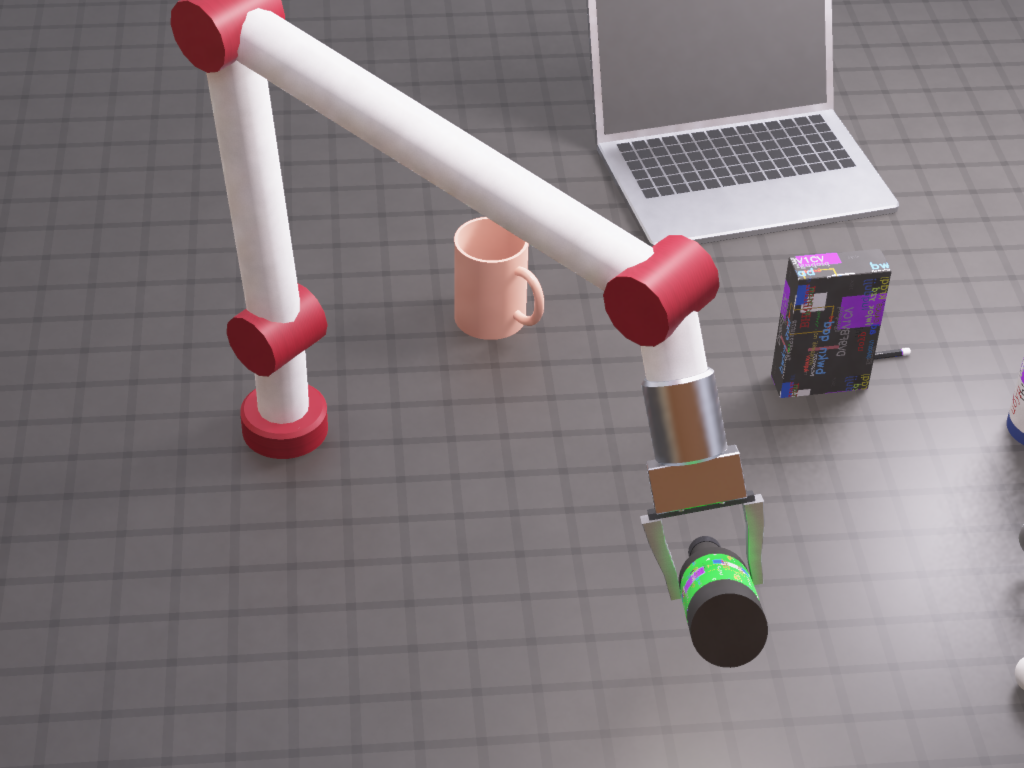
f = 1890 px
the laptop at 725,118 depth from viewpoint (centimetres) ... 229
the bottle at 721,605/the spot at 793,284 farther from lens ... spot at 793,284
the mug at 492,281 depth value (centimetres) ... 196
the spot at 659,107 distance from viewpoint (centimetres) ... 227
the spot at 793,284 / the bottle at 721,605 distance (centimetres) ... 50
